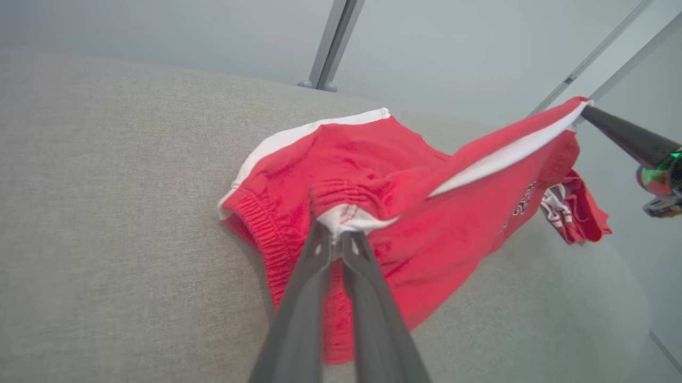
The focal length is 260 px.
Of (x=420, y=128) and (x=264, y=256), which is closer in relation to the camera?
(x=264, y=256)

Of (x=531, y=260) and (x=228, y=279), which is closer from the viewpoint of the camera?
(x=228, y=279)

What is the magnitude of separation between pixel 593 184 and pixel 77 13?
4.924 feet

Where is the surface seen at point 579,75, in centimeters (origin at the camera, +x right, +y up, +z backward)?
(96.2, 51.6, -101.0)

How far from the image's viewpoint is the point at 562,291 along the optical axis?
1.032 feet

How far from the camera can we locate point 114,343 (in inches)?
4.76

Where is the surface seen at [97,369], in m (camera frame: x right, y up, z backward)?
(-0.114, -0.078, -0.113)

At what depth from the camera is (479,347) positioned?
213 mm

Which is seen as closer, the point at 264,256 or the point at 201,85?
the point at 264,256

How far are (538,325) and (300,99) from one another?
1.231ft

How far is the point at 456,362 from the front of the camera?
0.644ft

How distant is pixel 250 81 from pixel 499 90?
97.8 cm

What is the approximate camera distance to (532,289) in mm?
288

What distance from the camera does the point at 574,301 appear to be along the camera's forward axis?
1.037 feet

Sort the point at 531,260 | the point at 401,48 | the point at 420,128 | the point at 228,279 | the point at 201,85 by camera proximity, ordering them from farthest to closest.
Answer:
the point at 401,48 → the point at 420,128 → the point at 531,260 → the point at 201,85 → the point at 228,279

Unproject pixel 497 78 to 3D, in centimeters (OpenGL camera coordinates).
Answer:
(54.3, 43.5, -89.5)

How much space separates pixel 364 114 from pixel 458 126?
269mm

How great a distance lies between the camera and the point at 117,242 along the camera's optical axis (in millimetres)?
149

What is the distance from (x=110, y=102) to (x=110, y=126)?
0.112 ft

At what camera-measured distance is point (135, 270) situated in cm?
14.4

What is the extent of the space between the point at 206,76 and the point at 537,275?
459 millimetres

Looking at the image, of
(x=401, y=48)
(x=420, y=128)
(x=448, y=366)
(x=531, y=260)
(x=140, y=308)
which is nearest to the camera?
(x=140, y=308)

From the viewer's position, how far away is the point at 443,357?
194 mm
